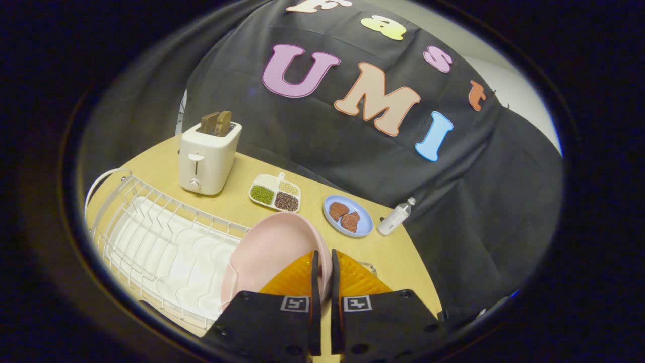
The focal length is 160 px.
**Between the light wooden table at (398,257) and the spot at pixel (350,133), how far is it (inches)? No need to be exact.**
roughly 26 inches

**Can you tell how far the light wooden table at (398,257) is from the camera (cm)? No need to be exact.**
roughly 53 centimeters

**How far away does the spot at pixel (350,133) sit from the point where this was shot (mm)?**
roughly 747 millimeters

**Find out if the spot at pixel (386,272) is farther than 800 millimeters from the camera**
no

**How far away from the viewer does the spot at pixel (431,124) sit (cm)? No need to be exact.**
roughly 71 centimeters

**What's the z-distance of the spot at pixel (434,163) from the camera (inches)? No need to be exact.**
roughly 32 inches

